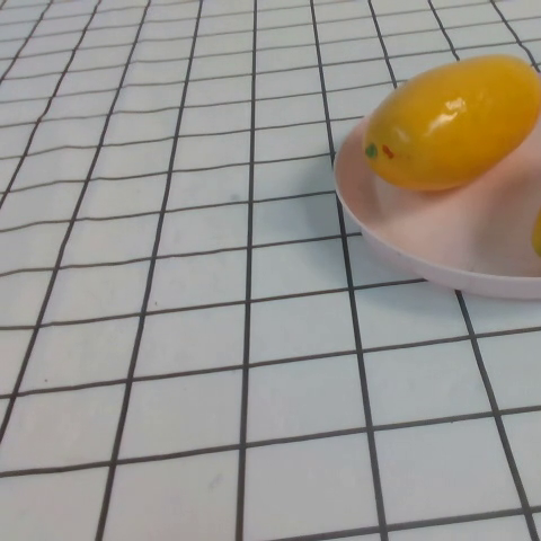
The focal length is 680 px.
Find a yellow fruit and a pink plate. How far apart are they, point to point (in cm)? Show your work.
Yellow fruit: at (449, 123), depth ≈ 31.5 cm
Pink plate: at (462, 239), depth ≈ 33.3 cm
Difference across the image ≈ 5.3 cm
Depth difference = 33.3 - 31.5 = 1.8 cm
Straight-line distance = √(difference across the image² + depth difference²) = √(5.3² + 1.8²) = 5.6 cm
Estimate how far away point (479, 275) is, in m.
0.28
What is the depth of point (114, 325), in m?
0.32
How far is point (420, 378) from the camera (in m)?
0.27
